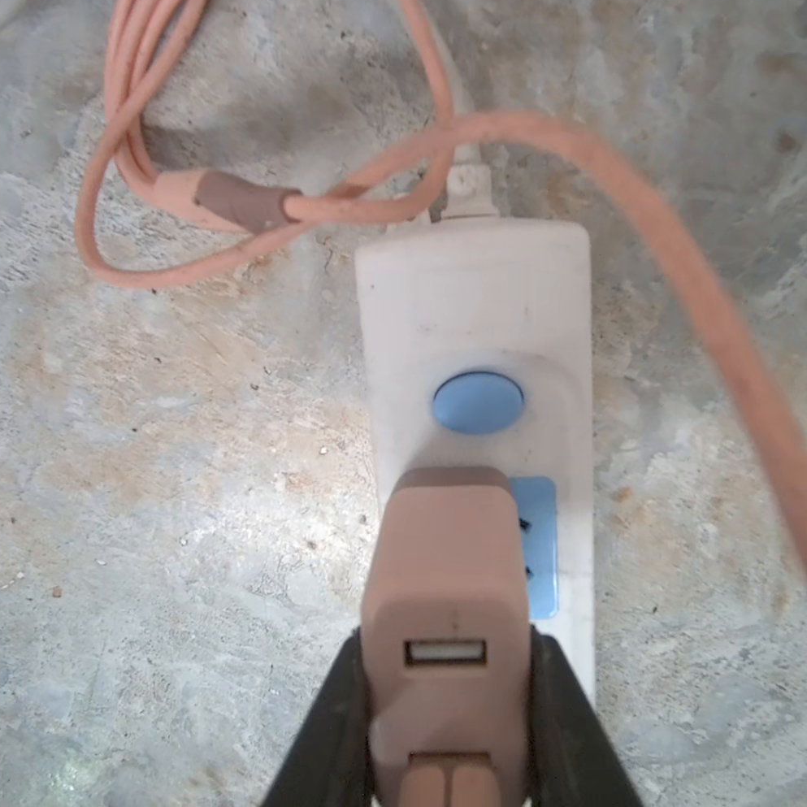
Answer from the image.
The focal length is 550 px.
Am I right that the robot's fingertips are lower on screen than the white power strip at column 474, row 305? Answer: Yes.
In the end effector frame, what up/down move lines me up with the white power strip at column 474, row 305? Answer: About 4.6 cm up.
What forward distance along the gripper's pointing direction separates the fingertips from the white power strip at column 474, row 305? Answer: Approximately 4.0 cm.
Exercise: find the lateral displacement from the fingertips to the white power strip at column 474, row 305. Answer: It's 0.2 cm right.
